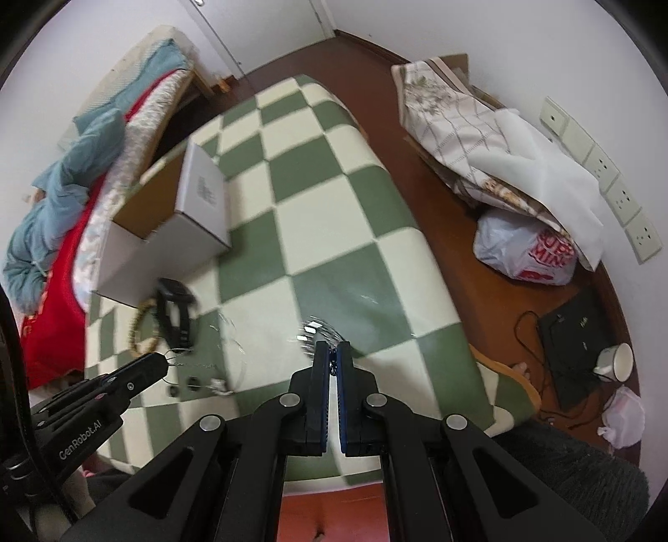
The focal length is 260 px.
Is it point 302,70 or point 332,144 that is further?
point 302,70

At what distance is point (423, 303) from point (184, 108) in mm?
2587

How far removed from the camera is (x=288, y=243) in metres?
0.222

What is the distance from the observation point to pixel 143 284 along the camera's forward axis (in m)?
0.238

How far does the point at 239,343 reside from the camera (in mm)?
205

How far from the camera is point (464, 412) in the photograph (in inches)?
5.42

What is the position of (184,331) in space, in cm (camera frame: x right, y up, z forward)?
(-14.0, -4.6, 21.3)

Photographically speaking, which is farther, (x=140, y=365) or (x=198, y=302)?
(x=198, y=302)

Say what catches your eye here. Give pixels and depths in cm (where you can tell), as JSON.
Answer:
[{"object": "plastic bag", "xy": [526, 250], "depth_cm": 42.9}, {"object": "laptop", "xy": [576, 334]}, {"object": "silver chain bracelet", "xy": [315, 332]}, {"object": "mug", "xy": [616, 363]}]

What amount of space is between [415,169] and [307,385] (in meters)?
0.819

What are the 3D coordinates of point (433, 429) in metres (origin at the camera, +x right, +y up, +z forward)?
(0.032, -0.046, 0.067)

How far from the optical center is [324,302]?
193mm

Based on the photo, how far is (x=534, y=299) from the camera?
19.92 inches

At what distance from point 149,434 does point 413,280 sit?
0.323 metres

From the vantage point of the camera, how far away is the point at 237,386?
0.192m

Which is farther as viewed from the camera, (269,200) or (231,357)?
(269,200)

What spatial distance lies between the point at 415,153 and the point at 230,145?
0.667m

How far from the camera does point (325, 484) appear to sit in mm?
145
